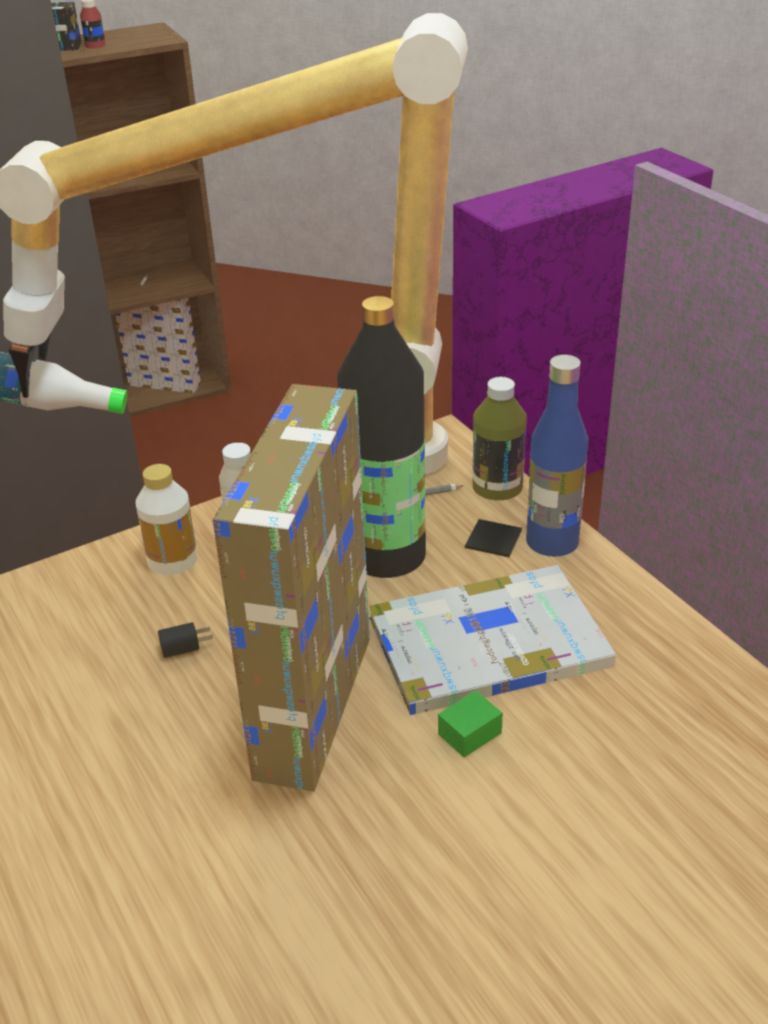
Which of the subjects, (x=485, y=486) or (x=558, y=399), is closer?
(x=558, y=399)

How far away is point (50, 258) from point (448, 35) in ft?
1.73

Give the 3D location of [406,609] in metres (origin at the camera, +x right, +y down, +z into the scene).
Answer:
(0.023, 0.102, 1.212)

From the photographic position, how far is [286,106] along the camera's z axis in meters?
1.19

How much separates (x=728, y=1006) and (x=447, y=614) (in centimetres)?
46.6

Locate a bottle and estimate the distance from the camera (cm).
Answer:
(389, 441), 117.2 cm

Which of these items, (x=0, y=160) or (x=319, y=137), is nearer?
(x=0, y=160)

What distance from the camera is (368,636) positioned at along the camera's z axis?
119.2cm

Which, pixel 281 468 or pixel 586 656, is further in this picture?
pixel 586 656

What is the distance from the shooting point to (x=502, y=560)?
1.30 m

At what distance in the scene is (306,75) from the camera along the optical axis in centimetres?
118.3

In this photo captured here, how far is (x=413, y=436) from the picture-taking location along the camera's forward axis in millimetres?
1184

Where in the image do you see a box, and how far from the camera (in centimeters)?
(296, 582), 90.4 centimeters

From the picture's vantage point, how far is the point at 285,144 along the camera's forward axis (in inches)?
144.39

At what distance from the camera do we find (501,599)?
1220 mm

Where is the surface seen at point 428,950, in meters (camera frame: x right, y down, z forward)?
(0.035, 0.345, 0.916)

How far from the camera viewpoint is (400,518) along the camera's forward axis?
1234 millimetres

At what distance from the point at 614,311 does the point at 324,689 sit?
185.9 cm

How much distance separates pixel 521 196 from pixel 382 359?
1.52 m
